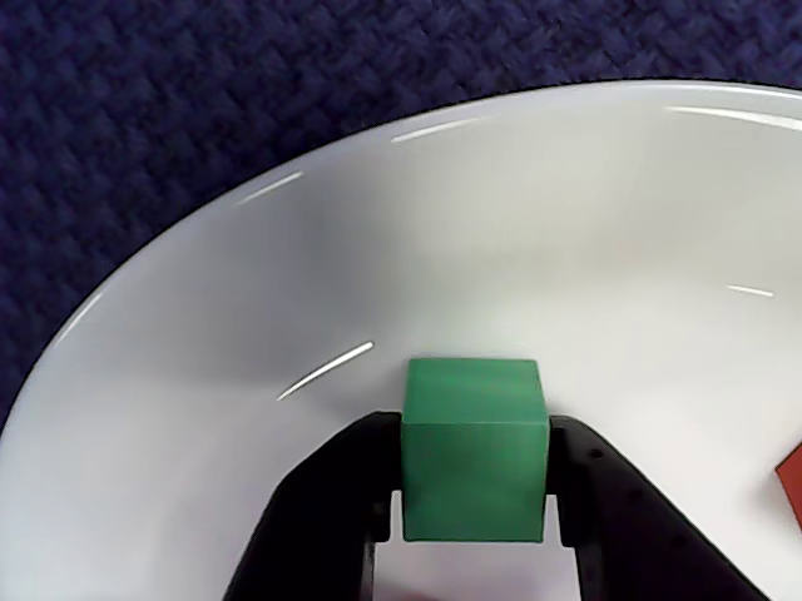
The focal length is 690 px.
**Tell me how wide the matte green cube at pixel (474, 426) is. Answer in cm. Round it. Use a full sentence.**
Edge to edge, the matte green cube at pixel (474, 426) spans 2cm.

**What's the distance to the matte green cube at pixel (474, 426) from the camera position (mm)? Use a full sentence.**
The range from the camera to the matte green cube at pixel (474, 426) is 95mm.

